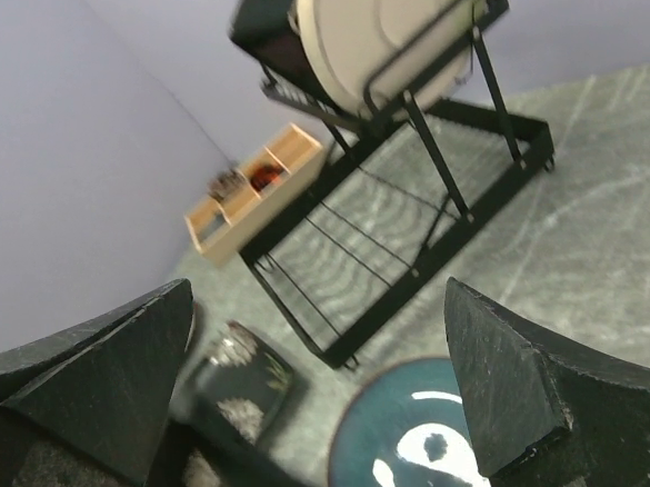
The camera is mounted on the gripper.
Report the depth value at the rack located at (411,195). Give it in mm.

Approximately 677mm

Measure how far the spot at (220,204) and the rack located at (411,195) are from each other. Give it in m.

Approximately 0.410m

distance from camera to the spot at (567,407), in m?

Approximately 0.069m

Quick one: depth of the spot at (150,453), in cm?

Approximately 11.9cm

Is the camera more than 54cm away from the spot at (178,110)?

Yes

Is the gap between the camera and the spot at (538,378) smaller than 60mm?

No

